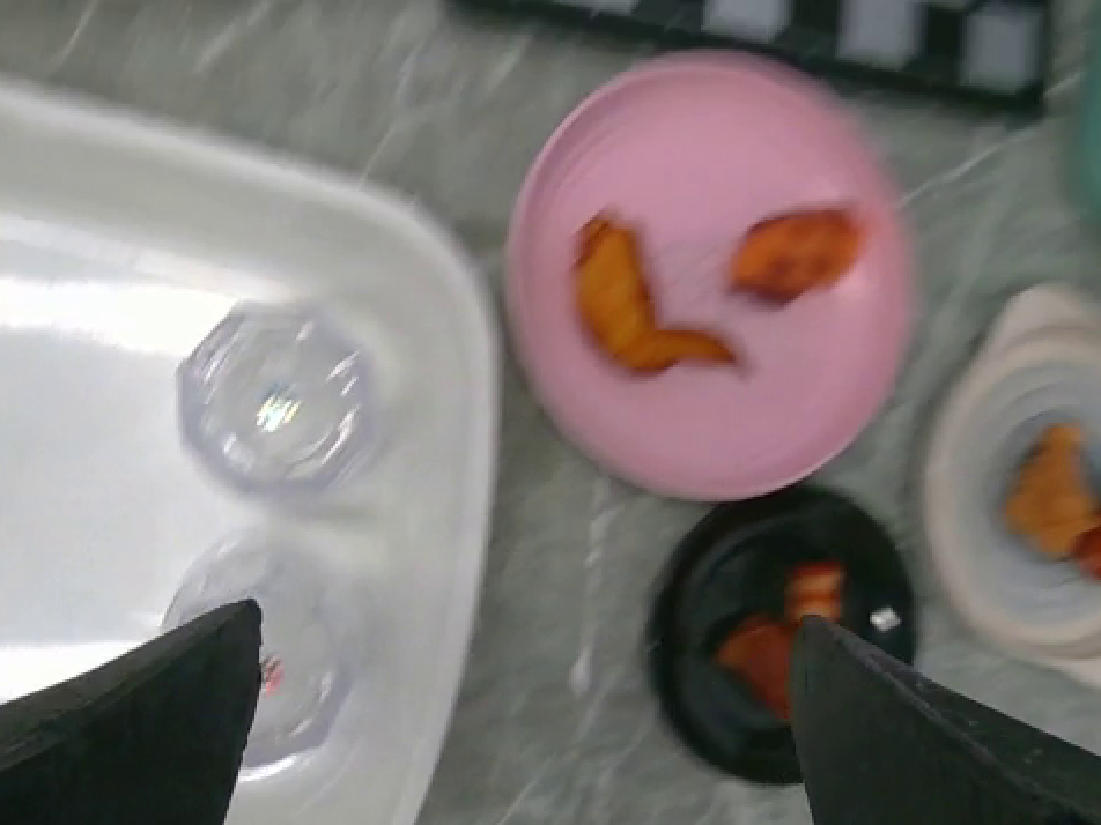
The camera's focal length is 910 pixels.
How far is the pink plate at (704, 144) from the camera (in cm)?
41.2
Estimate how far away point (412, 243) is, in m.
0.327
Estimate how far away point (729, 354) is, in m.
0.432
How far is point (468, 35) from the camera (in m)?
0.402
